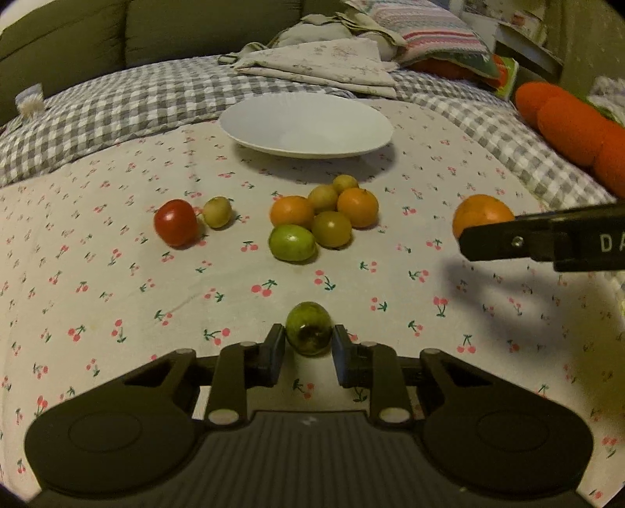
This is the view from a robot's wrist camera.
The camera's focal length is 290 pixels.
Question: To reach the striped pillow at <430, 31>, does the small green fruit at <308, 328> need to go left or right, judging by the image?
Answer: Right

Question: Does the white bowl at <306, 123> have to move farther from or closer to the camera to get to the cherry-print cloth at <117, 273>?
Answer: Closer

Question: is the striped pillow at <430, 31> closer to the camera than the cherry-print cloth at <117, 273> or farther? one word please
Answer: Farther

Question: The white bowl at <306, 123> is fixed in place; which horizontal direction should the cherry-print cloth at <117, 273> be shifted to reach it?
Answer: Right

